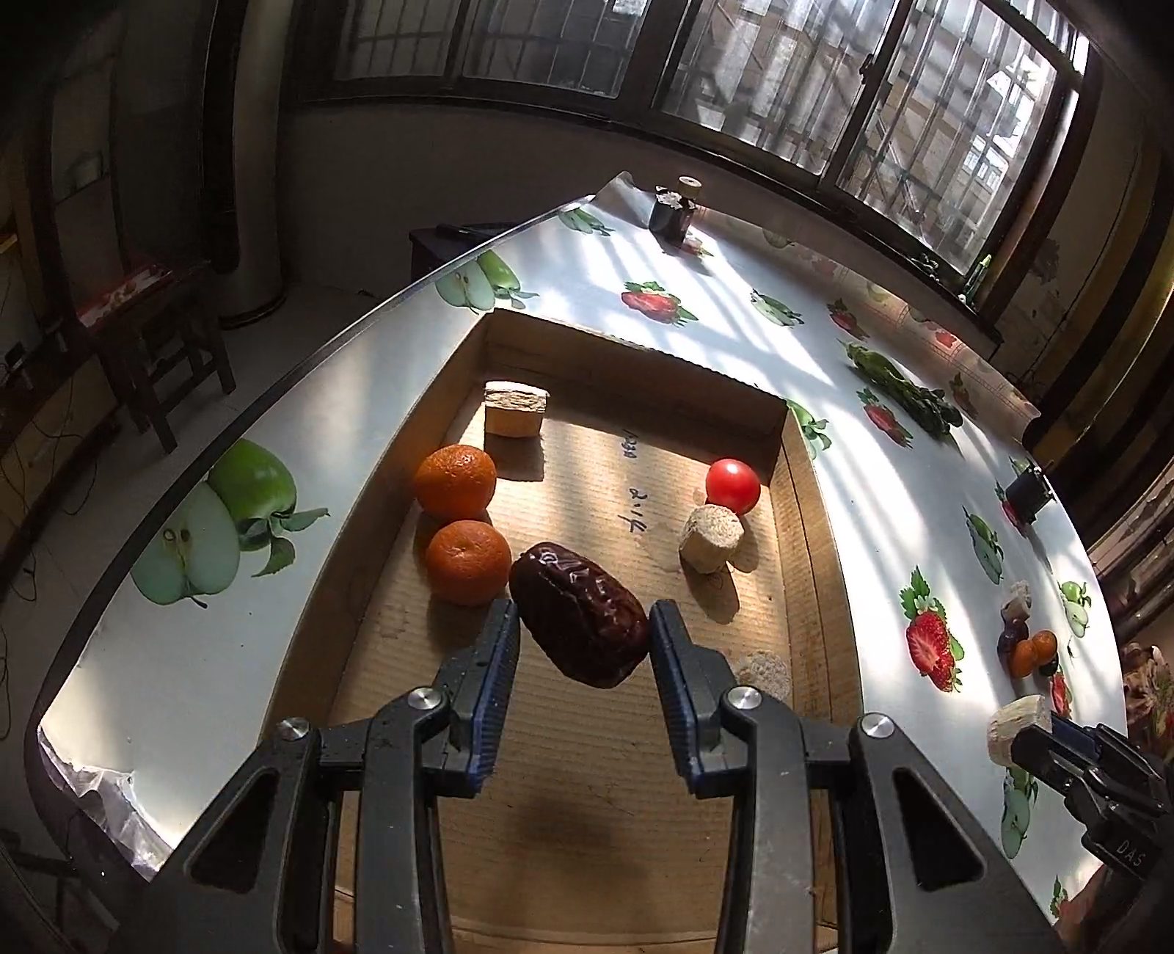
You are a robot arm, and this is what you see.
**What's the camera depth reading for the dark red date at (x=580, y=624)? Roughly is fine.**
It's about 11 centimetres away.

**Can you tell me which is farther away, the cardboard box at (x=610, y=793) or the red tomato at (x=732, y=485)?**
The farther one is the red tomato.

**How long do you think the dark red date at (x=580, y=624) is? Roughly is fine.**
Maybe 4 centimetres.

